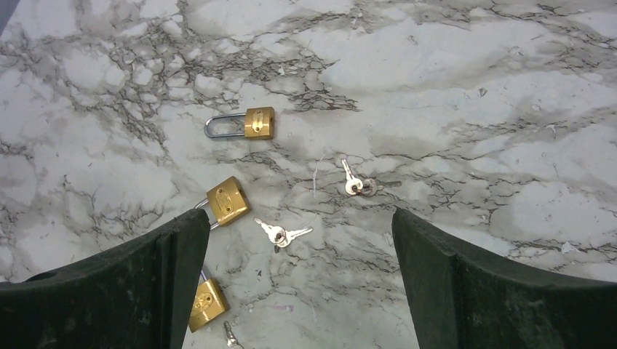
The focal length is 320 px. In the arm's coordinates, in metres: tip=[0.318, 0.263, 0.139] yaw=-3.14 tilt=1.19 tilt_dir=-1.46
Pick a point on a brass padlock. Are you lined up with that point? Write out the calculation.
Brass padlock: at (211, 305)
Where the gripper would land if lowered vertically: (342, 241)
Error right in the image ≈ -0.112 m
Error up in the image ≈ -0.051 m
Image right, in the arm's axes = (cos(yaw), sin(yaw)) = (cos(-3.14), sin(-3.14)) = (-1.000, -0.002)
Image up, in the arm's axes = (-sin(yaw), cos(yaw)) = (0.002, -1.000)
Move = error right × image right + error up × image up = -0.112 × (-1.000, -0.002) + (-0.051) × (0.002, -1.000) = (0.112, 0.051) m
New position = tip + move = (0.318, 0.263) + (0.112, 0.051) = (0.430, 0.314) m
Distance to move = √(0.112² + 0.051²) = 0.123 m
Lined up (within 0.02 m)? 0.123 ≥ 0.02, so no
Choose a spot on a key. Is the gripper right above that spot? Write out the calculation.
Key: at (354, 182)
Where the gripper would land if lowered vertically: (342, 241)
Error right in the image ≈ 0.013 m
Error up in the image ≈ 0.049 m
Image right, in the arm's axes = (cos(yaw), sin(yaw)) = (cos(-3.14), sin(-3.14)) = (-1.000, -0.002)
Image up, in the arm's axes = (-sin(yaw), cos(yaw)) = (0.002, -1.000)
Move = error right × image right + error up × image up = 0.013 × (-1.000, -0.002) + 0.049 × (0.002, -1.000) = (-0.013, -0.049) m
New position = tip + move = (0.318, 0.263) + (-0.013, -0.049) = (0.305, 0.214) m
Distance to move = √((-0.013)² + (-0.049)²) = 0.051 m
Lined up (within 0.02 m)? 0.051 ≥ 0.02, so no
